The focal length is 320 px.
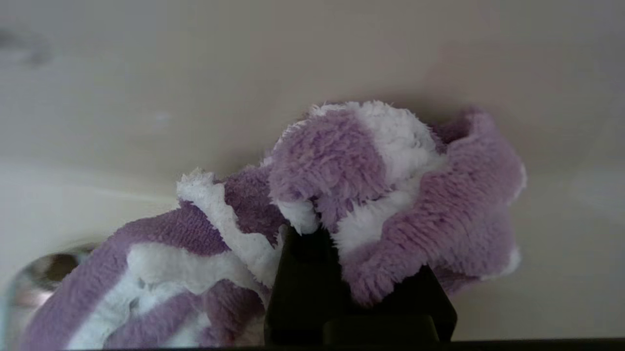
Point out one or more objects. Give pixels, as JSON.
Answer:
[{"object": "towel", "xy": [391, 195]}]

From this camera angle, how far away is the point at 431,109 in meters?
0.114

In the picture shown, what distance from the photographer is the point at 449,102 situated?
111 mm

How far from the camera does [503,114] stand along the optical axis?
111 mm
